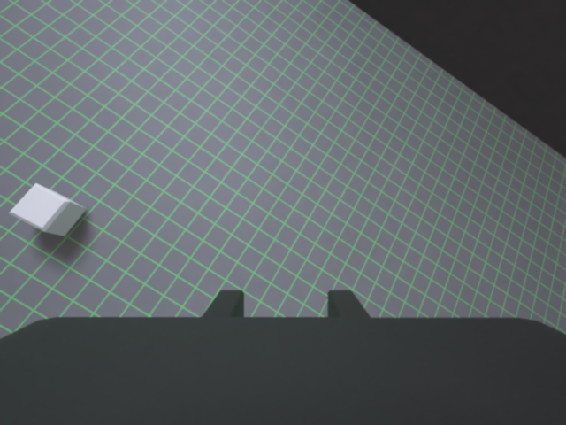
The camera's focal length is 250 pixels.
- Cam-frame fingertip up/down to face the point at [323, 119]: up
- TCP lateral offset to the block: 4 inches left
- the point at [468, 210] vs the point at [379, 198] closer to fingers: the point at [379, 198]
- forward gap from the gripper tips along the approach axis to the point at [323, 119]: 3 inches
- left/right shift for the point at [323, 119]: 1 inch right
